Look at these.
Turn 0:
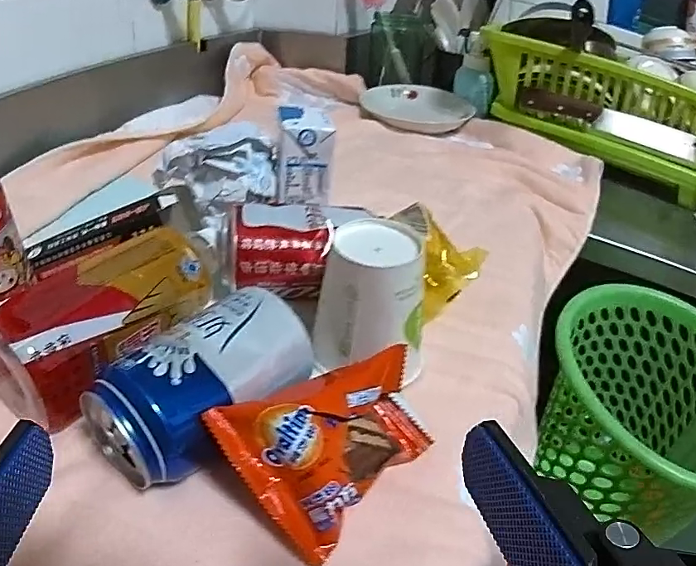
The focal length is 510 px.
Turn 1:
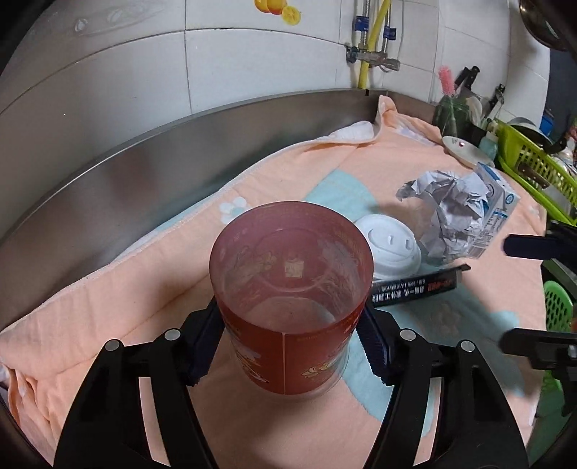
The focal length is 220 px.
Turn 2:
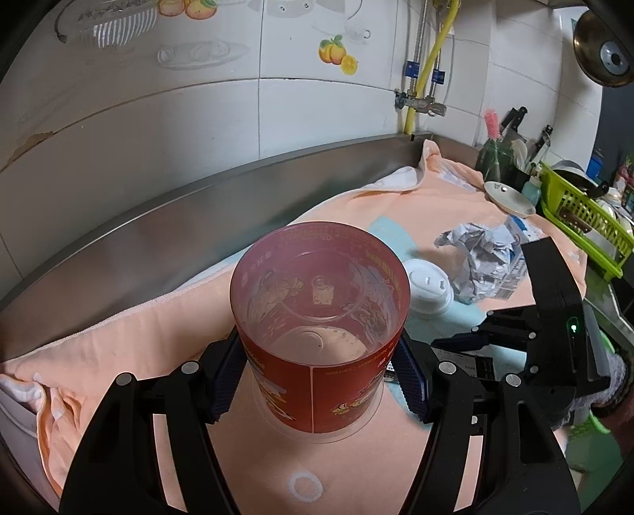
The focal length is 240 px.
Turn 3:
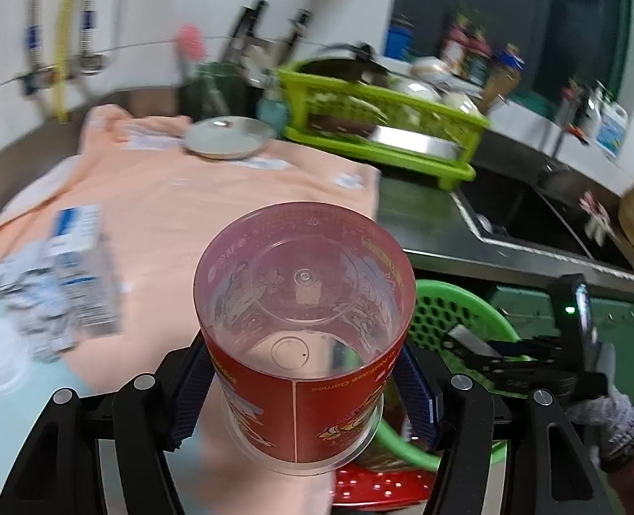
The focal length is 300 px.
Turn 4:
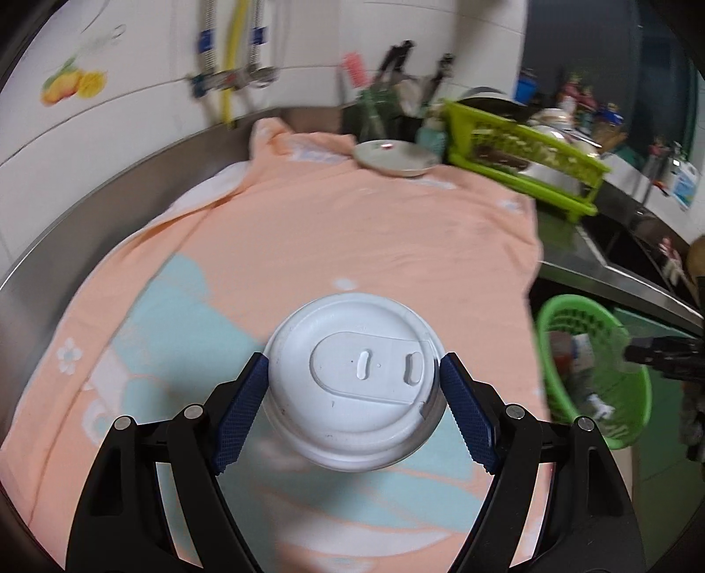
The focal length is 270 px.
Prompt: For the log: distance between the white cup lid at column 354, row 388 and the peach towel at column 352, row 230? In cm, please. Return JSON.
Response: {"estimate_cm": 26.8}

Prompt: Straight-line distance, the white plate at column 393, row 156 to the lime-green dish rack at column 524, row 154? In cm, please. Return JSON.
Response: {"estimate_cm": 28.8}

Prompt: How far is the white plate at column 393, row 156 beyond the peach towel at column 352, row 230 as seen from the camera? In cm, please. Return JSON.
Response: {"estimate_cm": 20.4}

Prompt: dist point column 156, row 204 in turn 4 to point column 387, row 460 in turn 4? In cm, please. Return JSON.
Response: {"estimate_cm": 41.5}

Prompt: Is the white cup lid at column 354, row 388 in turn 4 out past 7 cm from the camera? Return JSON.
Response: {"estimate": true}

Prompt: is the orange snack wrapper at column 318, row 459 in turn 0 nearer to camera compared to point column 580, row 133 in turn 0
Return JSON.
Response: {"estimate": true}

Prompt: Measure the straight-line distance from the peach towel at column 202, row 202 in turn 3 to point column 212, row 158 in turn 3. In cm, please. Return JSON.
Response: {"estimate_cm": 14.4}

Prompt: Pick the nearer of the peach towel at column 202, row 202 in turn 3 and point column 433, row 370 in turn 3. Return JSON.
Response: {"estimate": "point column 433, row 370 in turn 3"}

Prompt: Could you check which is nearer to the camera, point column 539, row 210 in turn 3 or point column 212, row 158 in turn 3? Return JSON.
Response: {"estimate": "point column 212, row 158 in turn 3"}

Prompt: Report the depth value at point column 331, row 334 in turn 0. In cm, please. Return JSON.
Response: {"estimate_cm": 29.5}

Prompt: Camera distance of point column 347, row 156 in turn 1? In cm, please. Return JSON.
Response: {"estimate_cm": 37.7}

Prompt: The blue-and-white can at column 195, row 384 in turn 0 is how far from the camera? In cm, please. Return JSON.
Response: {"estimate_cm": 21.4}

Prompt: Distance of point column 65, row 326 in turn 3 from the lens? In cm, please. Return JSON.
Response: {"estimate_cm": 18.3}

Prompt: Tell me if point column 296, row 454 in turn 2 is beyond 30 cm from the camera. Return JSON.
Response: {"estimate": false}

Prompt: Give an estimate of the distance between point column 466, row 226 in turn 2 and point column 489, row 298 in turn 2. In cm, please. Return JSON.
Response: {"estimate_cm": 11.7}

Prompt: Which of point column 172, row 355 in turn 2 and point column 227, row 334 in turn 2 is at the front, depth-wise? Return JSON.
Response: {"estimate": "point column 172, row 355 in turn 2"}

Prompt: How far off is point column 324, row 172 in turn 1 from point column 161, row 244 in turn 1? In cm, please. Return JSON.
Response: {"estimate_cm": 24.8}

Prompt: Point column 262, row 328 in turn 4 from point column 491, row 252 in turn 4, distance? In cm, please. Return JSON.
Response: {"estimate_cm": 30.2}

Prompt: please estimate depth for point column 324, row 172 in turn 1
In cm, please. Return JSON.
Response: {"estimate_cm": 33.0}

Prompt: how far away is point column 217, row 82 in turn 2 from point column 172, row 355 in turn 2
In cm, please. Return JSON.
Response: {"estimate_cm": 27.3}

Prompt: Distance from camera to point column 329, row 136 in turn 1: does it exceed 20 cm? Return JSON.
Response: {"estimate": true}

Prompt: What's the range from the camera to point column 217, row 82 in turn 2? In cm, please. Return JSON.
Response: {"estimate_cm": 18.9}

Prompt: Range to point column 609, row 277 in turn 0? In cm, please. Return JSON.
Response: {"estimate_cm": 55.1}

